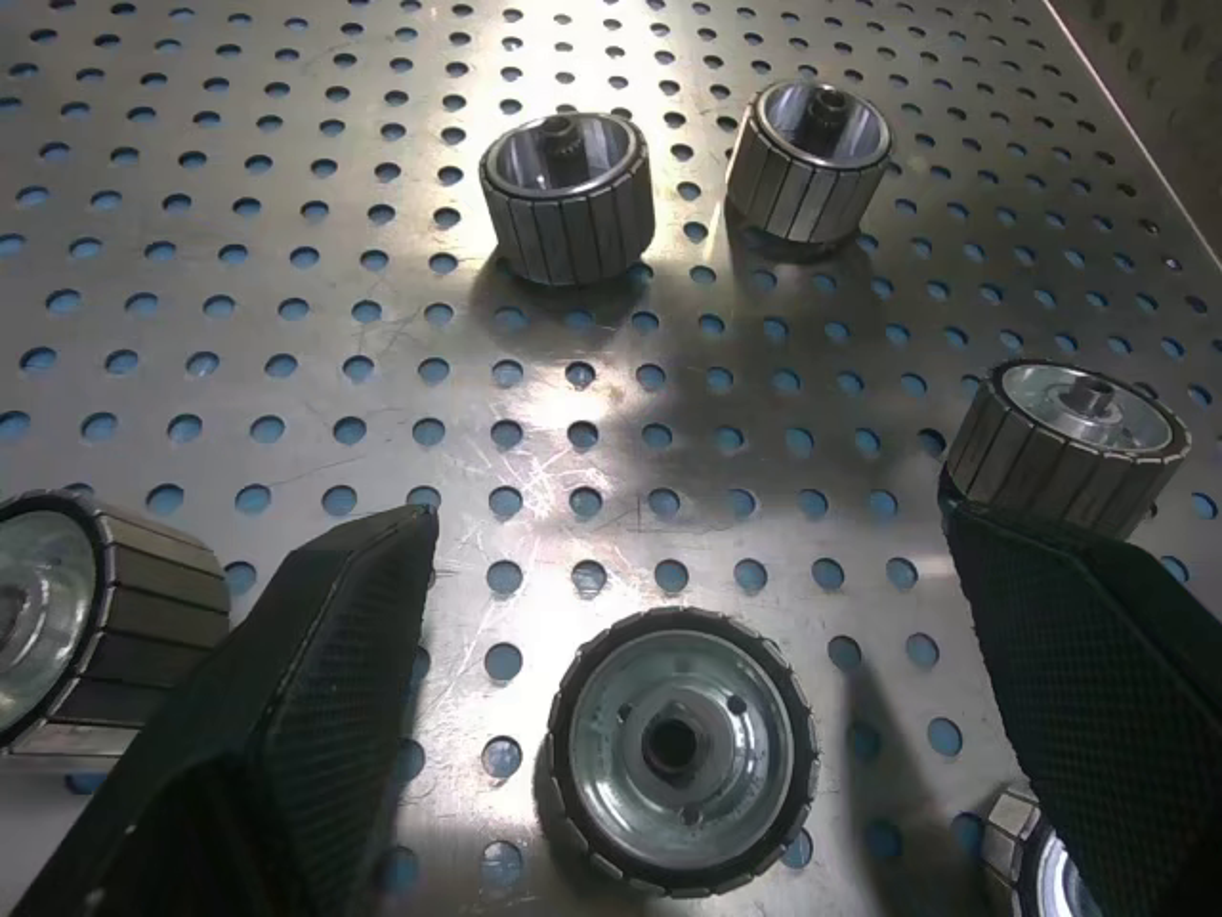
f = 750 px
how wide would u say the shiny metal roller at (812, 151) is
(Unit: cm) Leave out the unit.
3.4
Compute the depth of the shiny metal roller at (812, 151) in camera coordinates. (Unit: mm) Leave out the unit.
173
